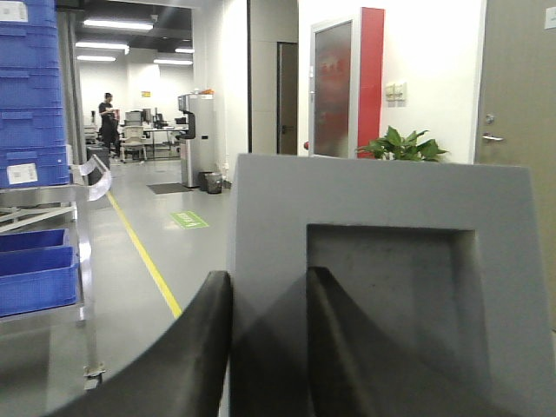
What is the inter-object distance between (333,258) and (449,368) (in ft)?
0.148

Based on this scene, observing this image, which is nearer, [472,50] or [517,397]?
[517,397]

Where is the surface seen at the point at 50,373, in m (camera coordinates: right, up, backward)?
(-0.926, -0.784, -1.849)

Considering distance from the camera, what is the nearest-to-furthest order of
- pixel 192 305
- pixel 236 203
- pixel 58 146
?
pixel 192 305 → pixel 236 203 → pixel 58 146

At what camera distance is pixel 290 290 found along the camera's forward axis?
0.115 m

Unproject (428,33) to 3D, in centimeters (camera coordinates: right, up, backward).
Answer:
(100.7, 97.9, -271.9)

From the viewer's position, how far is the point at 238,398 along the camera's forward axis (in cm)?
10.9

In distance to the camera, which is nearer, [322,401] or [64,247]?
[322,401]

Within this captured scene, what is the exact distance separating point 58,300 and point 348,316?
182.1cm

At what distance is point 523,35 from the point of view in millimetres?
2203

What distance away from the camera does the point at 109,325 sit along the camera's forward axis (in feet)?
7.368

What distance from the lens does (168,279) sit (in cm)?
284.8

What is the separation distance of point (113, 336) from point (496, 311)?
2.282 m

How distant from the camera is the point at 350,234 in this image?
0.432 feet

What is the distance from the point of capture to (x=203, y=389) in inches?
2.83

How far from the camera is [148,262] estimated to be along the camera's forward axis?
3.154 metres

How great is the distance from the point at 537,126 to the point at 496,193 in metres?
2.434

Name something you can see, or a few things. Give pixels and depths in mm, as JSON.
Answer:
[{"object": "plant", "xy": [401, 144], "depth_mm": 2667}]
